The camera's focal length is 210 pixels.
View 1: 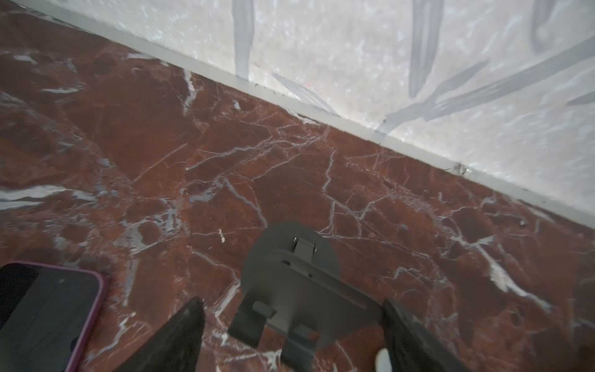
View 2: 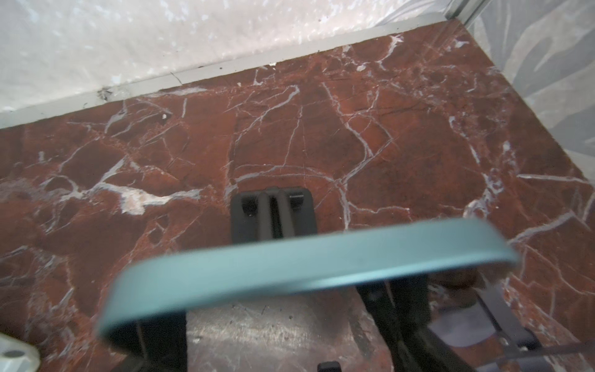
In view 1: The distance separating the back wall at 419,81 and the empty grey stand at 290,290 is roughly 10 in.
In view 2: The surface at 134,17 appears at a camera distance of 7 in.
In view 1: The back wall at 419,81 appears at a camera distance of 9 in.
